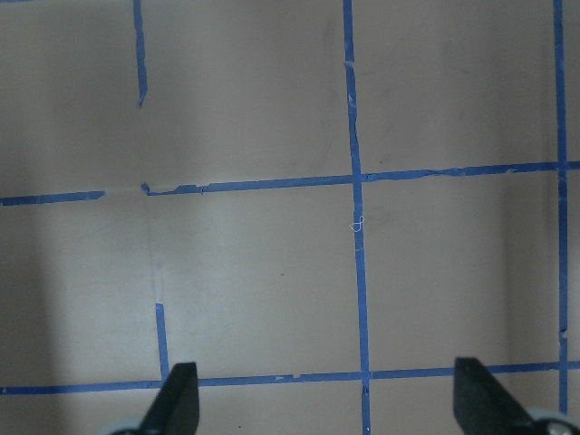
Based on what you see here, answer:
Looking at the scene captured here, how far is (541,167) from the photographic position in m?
0.485

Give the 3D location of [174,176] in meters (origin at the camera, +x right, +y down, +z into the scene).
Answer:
(-0.138, -0.050, 0.496)

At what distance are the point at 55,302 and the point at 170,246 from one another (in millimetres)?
158

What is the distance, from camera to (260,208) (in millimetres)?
497

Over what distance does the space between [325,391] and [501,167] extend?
0.338 meters

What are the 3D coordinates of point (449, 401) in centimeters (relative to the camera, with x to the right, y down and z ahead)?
(19.2, 22.1, 50.9)

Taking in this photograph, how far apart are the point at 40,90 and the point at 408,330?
519mm

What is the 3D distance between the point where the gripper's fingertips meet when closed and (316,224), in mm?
341

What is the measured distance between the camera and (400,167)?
489 millimetres

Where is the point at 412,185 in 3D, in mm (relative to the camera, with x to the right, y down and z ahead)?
(141, -39, 491)

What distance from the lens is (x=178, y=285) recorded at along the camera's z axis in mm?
506

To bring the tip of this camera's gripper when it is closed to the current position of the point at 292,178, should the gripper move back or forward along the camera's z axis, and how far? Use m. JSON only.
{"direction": "forward", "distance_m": 0.333}

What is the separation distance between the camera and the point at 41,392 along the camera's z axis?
519mm

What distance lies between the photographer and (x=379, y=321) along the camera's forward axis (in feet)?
1.653

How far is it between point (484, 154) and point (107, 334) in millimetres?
497

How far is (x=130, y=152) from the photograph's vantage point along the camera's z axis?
495mm

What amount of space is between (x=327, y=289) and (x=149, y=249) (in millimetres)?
217

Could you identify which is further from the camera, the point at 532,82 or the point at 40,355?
the point at 40,355

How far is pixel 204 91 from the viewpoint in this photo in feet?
1.601

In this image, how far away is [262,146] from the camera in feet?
1.612

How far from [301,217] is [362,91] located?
0.160m

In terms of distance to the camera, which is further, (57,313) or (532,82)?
(57,313)

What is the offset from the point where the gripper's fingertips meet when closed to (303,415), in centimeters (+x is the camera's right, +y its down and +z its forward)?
(0.2, 18.3, 35.4)

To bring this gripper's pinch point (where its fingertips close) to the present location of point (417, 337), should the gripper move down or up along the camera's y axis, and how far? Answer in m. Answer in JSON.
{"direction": "down", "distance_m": 0.085}
